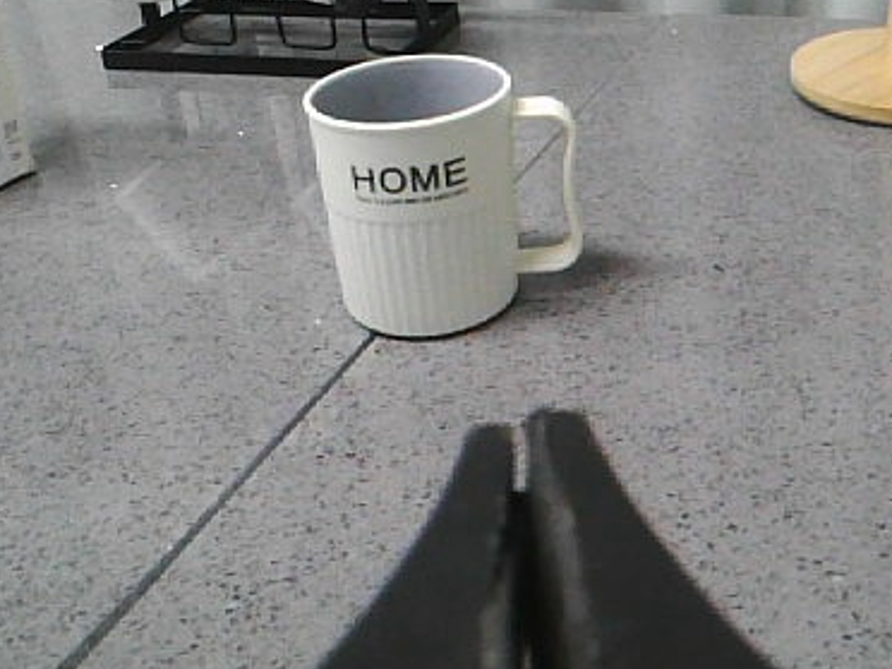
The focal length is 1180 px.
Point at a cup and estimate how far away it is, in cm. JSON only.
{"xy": [411, 130], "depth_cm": 43.7}
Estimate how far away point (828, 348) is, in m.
0.45
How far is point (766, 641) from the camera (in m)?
0.33
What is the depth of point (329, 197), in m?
0.47
